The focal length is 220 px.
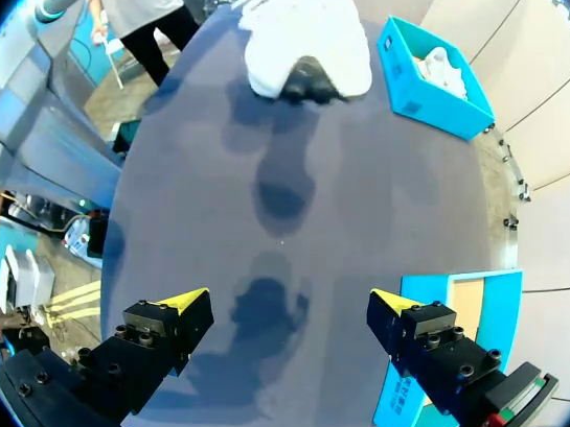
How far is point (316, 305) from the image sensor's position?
372 millimetres

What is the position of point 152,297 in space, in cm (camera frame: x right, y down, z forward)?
(-26.3, 16.5, 35.6)

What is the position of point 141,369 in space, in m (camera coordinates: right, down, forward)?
(-0.045, 0.049, 0.045)

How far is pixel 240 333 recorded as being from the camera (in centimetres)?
35.3

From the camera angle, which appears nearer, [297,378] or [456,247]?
[297,378]

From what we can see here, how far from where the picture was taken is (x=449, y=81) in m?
0.434

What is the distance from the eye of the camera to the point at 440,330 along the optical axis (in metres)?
0.063

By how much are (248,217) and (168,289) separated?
0.695ft

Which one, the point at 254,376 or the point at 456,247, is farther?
the point at 456,247

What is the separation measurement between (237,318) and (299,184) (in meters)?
0.279

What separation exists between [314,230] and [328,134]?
0.705 feet

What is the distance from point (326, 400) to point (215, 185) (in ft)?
1.629

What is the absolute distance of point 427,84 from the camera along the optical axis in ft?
1.167

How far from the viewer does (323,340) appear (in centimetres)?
35.6

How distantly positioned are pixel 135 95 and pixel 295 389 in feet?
7.092

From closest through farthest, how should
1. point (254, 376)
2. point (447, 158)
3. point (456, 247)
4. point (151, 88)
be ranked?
point (254, 376) → point (456, 247) → point (447, 158) → point (151, 88)

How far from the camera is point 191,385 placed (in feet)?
1.037

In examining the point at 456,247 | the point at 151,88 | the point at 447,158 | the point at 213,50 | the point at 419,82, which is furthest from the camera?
the point at 151,88

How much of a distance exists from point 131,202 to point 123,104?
1692mm

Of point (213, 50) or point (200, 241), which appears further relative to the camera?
point (213, 50)

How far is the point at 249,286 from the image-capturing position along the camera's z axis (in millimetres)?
375

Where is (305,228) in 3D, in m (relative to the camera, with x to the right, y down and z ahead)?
(0.038, 0.027, 0.404)

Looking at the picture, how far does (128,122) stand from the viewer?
88.6cm
